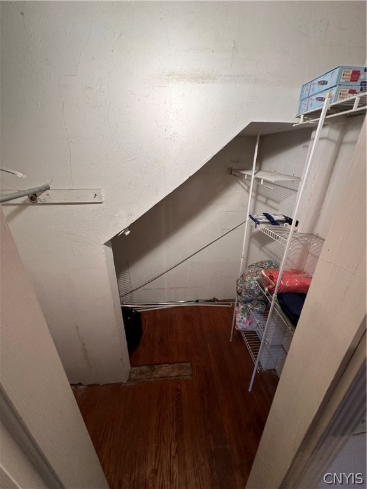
- How far away from the viewer does the pink plastic bag at pixel [286, 281] sit in m?
- 1.224 metres
- Which object lies further away from the lens, the point at [139, 394] or the point at [269, 56]?
- The point at [139, 394]
- Can you tell how far the cardboard box at pixel [335, 97] is from the camera in m?
- 0.905 metres
- Which is the closer of the two, the blue and white box at pixel [336, 79] or the point at [93, 319]?
- The blue and white box at pixel [336, 79]
- Give the depth of the point at [37, 223] relative to the camera. Use m.
- 1.101 metres
- What distance is there between the pink plastic bag at pixel [286, 281] and the cardboard box at pixel [335, 97] in m?
- 0.871 metres
